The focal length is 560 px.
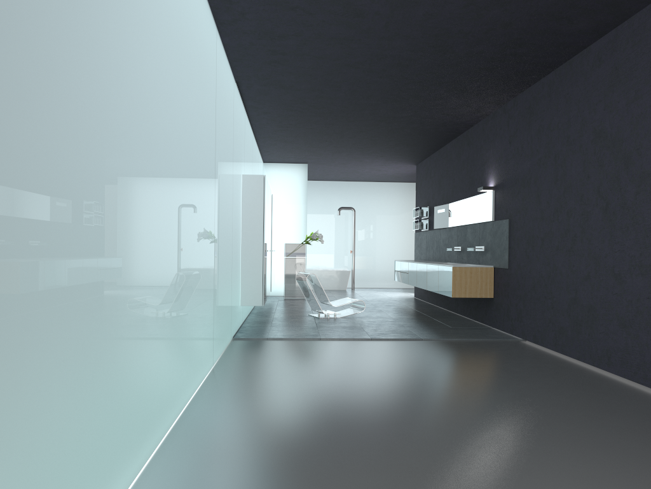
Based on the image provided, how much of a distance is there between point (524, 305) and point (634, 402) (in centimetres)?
349

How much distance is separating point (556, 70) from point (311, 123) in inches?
191

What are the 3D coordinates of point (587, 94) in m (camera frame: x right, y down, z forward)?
(3.14, -1.94, 6.76)

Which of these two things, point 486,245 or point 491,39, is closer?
point 491,39

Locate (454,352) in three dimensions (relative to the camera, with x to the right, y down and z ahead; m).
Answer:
(1.72, 1.27, 7.49)

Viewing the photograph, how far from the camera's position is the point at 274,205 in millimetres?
14500

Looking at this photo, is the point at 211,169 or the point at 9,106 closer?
the point at 9,106

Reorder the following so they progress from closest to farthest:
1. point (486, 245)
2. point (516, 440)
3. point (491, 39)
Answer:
point (516, 440) < point (491, 39) < point (486, 245)

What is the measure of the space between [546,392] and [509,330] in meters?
3.79

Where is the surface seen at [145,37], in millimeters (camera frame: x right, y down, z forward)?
(-1058, -1283, 3309)

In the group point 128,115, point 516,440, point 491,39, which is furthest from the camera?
point 491,39

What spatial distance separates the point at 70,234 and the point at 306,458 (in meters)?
2.13

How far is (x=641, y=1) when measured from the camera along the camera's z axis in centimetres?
553

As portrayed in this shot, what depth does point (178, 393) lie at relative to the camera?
174 inches

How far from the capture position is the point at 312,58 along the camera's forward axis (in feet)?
23.9

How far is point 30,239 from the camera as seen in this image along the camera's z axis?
190 cm

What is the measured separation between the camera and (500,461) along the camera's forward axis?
3594 mm

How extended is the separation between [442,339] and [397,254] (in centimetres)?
1164

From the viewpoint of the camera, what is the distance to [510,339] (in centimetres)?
860

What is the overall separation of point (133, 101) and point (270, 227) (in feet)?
28.8

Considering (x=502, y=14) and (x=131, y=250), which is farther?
(x=502, y=14)

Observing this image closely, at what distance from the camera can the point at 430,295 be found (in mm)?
14378

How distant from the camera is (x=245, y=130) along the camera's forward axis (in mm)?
10035
